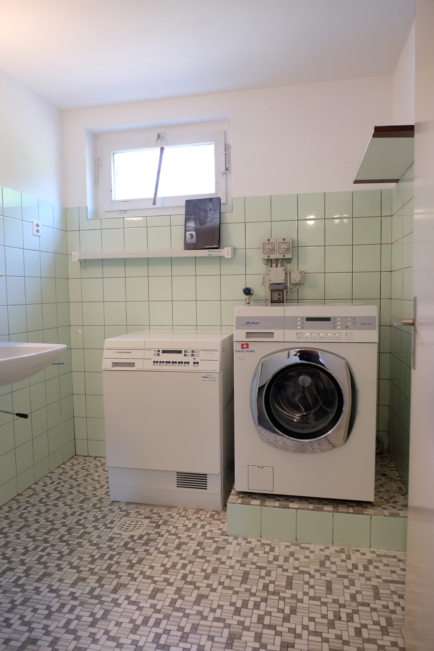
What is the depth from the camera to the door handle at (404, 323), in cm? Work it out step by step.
Edge pixels: (414, 296), (413, 369)
Actual span across the view ≈ 18.4 cm
Span in pixels = sqrt((414 - 413)^2 + (369 - 296)^2) = 73 px
Focal length ≈ 430 px
Distance from the camera = focal length * actual span / span in pixels = 430 * 18.4 / 73 = 108.4 cm
